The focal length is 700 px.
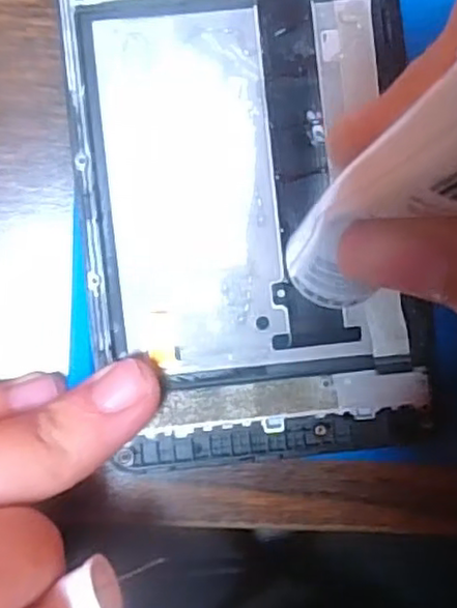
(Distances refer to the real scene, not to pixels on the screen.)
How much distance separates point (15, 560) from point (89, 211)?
69 millimetres

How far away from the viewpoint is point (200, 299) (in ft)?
0.49

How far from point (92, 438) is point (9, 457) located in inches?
0.62

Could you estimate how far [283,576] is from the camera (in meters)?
0.43

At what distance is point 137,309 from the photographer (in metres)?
0.15

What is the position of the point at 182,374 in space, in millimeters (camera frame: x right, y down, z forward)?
(-10, 15, 152)

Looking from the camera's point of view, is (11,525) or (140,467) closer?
(11,525)

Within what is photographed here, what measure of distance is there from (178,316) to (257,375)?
21 millimetres

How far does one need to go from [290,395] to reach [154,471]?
3.4cm

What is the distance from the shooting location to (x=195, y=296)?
0.495 ft

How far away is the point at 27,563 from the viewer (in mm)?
122

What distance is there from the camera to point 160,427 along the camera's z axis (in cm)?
15.3

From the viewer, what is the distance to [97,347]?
0.15 metres

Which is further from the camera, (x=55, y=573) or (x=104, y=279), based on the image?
(x=104, y=279)

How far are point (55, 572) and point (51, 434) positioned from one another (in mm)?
24

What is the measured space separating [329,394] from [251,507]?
0.03 metres

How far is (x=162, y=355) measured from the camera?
0.498 ft

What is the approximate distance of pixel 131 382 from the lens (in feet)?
0.47

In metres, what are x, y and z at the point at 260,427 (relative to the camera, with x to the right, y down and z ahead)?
(0.007, 0.027, 0.153)

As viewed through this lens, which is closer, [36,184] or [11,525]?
[11,525]

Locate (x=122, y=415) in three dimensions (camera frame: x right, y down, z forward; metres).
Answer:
(-0.021, 0.022, 0.141)
